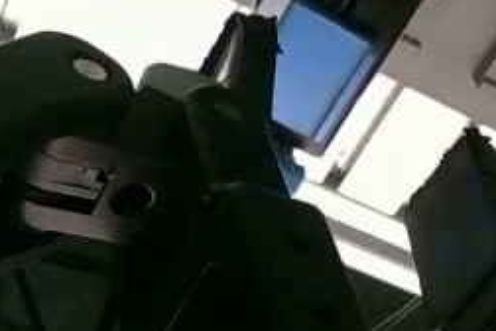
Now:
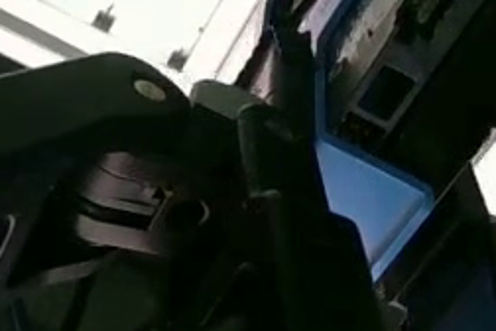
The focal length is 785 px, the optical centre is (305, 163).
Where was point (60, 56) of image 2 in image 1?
hidden
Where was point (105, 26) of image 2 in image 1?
hidden
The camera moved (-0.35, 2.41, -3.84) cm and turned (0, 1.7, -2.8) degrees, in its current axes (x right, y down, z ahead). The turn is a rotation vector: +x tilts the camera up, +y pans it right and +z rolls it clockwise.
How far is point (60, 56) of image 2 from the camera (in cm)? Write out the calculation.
Same point in image 1: hidden, so can't triangulate
Depth ≈ 38.4 cm
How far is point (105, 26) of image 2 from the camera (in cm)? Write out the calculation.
Same point in image 1: hidden, so can't triangulate
Depth ≈ 38.0 cm
